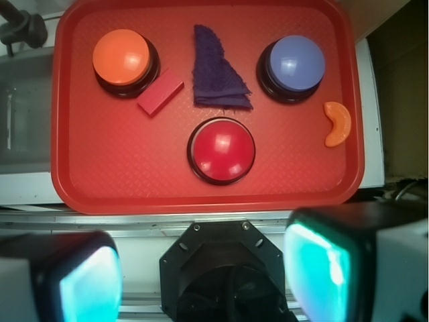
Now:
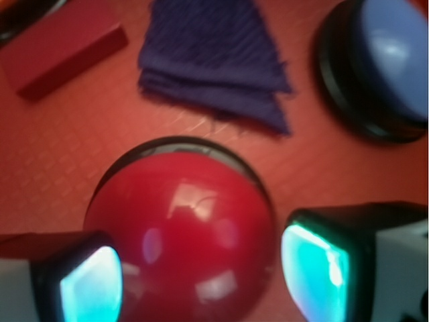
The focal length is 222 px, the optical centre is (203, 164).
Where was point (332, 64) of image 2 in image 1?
[263, 78]
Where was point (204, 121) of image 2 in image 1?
[220, 110]
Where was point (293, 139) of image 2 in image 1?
[254, 110]
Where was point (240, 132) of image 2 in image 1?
[234, 111]
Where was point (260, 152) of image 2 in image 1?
[244, 117]
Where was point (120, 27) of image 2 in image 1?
[183, 82]
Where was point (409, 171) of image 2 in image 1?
[309, 111]
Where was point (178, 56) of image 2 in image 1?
[207, 89]
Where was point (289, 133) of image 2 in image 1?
[253, 108]
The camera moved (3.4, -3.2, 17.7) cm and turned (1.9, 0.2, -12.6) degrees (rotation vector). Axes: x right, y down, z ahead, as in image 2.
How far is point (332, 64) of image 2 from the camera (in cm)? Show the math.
Match in image 1: (263, 78)
Lens distortion: too large to triangulate
Depth by eye ≈ 10.1 cm
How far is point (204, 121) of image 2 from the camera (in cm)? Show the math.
Match in image 1: (220, 110)
Lens distortion: small
Corrected for the turn = (220, 110) rotated by (-1.9, -0.2, 12.6) degrees = (230, 123)
Disparity in x = 230 - 204 = 26 px
Pixels from centre = 230 - 203 = 27 px
Depth = (focal length · move right - pixels from centre · move ahead) / disparity = (222 · 3.4 - 27 · 17.7) / 26 = (754.8 - 477.9) / 26 = 276.9 / 26 = 10.6 cm
